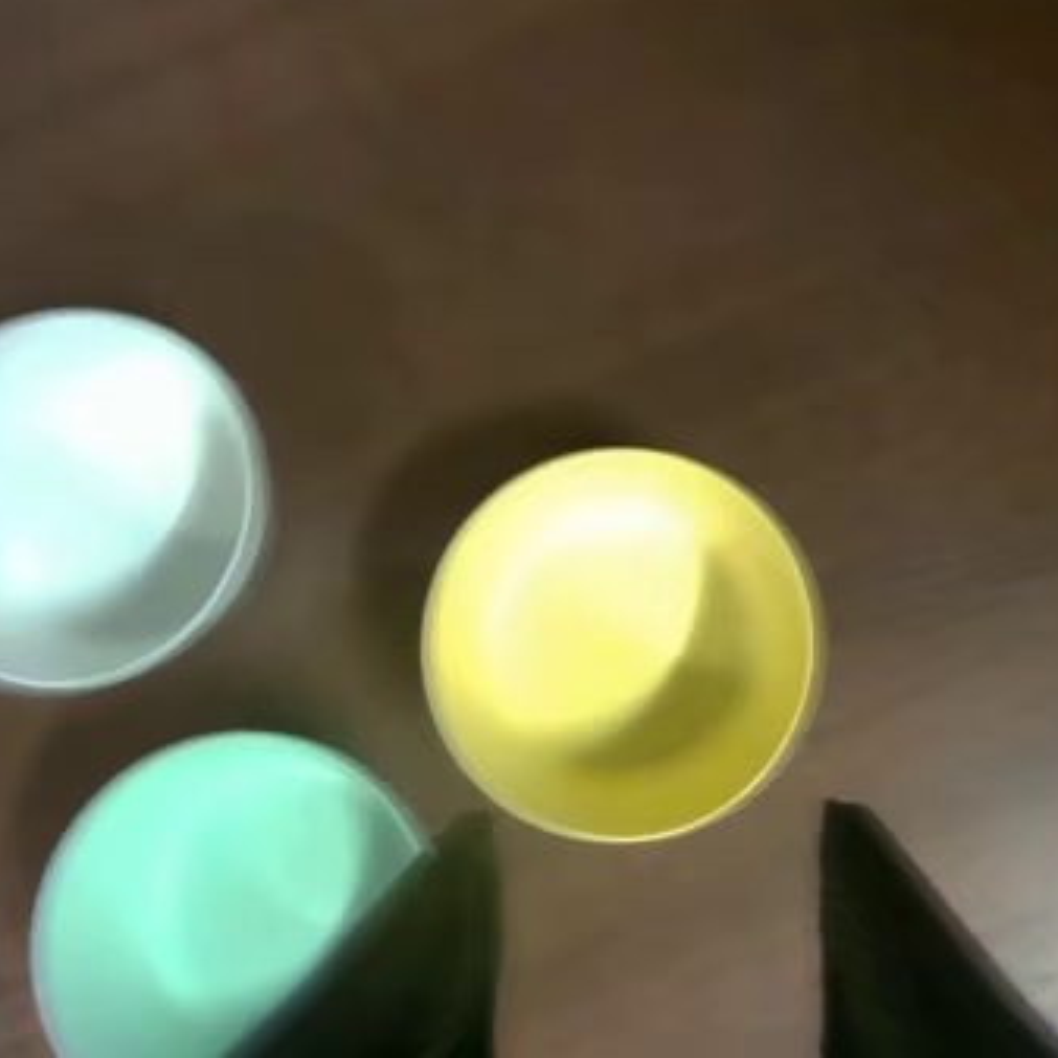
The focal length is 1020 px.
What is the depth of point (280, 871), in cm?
34.4
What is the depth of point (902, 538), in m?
0.367
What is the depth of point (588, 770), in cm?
34.6
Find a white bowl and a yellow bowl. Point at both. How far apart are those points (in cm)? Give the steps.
White bowl: at (67, 481), depth ≈ 35.8 cm
Yellow bowl: at (620, 629), depth ≈ 35.9 cm
Gap in the image plane ≈ 20.2 cm
Depth gap = 35.9 - 35.8 = 0.1 cm
Straight-line distance = √(gap in the image plane² + depth gap²) = √(20.2² + 0.1²) = 20.2 cm
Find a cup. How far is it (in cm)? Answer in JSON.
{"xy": [243, 839], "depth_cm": 34.4}
